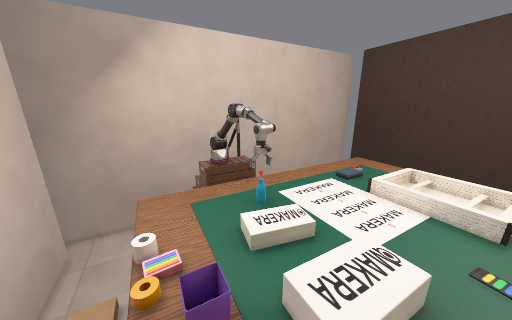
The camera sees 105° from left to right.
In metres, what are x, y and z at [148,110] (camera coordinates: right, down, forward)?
(-1.144, -0.527, 2.086)

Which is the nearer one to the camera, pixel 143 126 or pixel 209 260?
pixel 209 260

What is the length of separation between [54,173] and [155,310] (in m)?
1.992

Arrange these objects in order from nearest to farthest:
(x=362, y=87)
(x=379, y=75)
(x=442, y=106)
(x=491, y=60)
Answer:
(x=491, y=60), (x=442, y=106), (x=379, y=75), (x=362, y=87)

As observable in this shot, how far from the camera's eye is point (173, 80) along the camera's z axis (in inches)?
83.92

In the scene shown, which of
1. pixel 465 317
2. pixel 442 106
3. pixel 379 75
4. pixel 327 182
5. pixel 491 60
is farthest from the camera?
pixel 379 75

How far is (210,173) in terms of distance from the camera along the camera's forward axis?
173.9cm

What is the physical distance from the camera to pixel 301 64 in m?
2.864

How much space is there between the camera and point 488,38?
6.394 feet

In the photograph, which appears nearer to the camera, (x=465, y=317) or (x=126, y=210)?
(x=465, y=317)

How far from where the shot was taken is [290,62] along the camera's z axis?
2769 millimetres

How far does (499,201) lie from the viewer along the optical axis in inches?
50.10

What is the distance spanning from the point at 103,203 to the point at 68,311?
3.231 ft

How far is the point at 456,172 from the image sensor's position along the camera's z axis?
2.286m

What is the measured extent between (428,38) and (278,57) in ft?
5.872

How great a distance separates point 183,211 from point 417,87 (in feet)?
10.129

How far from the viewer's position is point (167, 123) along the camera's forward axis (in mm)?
2203

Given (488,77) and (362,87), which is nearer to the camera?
(488,77)

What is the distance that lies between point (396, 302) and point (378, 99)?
3.087 metres

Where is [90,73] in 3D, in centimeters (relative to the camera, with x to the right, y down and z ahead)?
(-152.0, -79.4, 180.0)

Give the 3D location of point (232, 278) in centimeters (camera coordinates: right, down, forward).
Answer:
(-9.3, 47.0, 77.8)

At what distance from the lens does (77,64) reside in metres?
1.746

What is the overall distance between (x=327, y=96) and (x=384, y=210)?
2.444 metres
